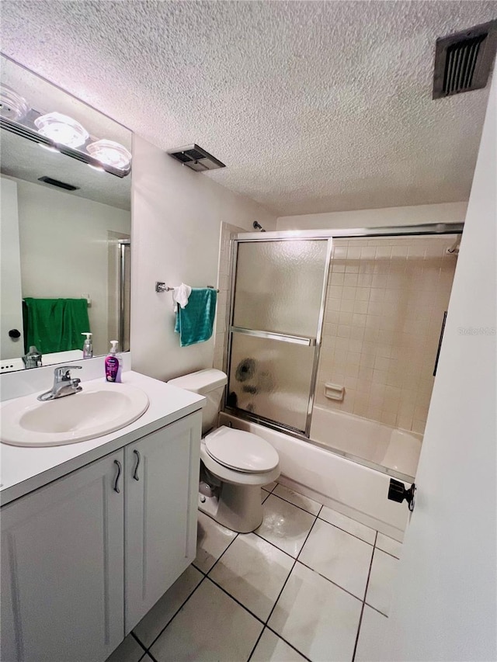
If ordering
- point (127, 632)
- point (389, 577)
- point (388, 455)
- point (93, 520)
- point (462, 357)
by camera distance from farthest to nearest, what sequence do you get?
1. point (388, 455)
2. point (389, 577)
3. point (127, 632)
4. point (93, 520)
5. point (462, 357)

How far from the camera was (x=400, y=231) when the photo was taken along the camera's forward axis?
1.48 metres

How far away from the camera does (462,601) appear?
1.05 ft

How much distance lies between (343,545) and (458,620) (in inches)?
59.3

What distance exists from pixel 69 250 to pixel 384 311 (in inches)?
89.1

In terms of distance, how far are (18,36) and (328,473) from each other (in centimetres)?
249

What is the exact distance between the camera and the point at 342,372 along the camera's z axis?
2.41 meters

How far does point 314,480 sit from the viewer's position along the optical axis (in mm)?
1806

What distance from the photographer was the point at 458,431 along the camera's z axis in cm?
45

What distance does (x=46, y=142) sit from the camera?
41.7 inches

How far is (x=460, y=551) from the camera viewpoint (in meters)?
0.35

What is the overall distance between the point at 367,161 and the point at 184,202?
111 cm

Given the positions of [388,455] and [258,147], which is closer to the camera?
[258,147]

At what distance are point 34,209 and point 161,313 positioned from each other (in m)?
0.78

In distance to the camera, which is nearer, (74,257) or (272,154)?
(74,257)

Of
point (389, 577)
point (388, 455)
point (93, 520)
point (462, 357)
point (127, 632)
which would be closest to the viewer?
point (462, 357)

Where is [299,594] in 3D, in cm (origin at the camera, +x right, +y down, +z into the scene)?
(24, 126, 123)

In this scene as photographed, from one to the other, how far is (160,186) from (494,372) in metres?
1.70

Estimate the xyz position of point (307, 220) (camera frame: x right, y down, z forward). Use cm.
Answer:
(57, -106, 247)

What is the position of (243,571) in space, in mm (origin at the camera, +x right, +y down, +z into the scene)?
(-26, 1233, 1321)

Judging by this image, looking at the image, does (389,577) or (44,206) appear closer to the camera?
(44,206)

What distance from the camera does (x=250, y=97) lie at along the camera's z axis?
40.7 inches

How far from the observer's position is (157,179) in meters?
1.49
